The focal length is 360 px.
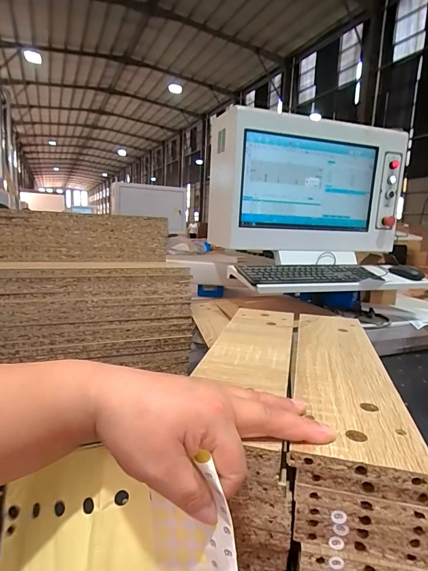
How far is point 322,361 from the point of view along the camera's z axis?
0.39 m

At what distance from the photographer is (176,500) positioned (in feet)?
0.68

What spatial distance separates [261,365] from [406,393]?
0.69m

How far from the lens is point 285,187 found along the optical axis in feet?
3.50

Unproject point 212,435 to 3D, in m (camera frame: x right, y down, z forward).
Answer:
(-0.001, 0.090, 0.215)

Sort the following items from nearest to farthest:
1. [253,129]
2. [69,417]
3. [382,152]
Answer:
[69,417] < [253,129] < [382,152]

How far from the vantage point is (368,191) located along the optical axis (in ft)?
3.73

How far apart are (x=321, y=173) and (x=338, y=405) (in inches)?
35.85

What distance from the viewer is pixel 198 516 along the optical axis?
21.9 cm

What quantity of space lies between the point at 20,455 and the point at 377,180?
3.893 feet

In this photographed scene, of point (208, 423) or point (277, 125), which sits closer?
point (208, 423)

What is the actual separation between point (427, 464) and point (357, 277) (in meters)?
0.83

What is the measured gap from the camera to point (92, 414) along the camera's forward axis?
0.21m

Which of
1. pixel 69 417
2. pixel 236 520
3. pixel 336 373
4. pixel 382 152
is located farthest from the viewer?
pixel 382 152

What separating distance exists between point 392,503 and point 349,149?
3.435 feet

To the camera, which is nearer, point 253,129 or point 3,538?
point 3,538

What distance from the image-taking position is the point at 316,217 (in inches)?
43.89

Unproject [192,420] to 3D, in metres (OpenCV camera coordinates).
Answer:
(-0.013, 0.080, 0.212)

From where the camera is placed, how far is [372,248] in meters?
1.19

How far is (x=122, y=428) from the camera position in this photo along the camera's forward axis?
0.674 feet

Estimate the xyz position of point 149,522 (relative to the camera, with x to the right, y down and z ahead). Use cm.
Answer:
(-4.3, 15.9, 24.2)

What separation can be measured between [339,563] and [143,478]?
15.3cm

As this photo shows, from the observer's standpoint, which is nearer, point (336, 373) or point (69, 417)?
point (69, 417)
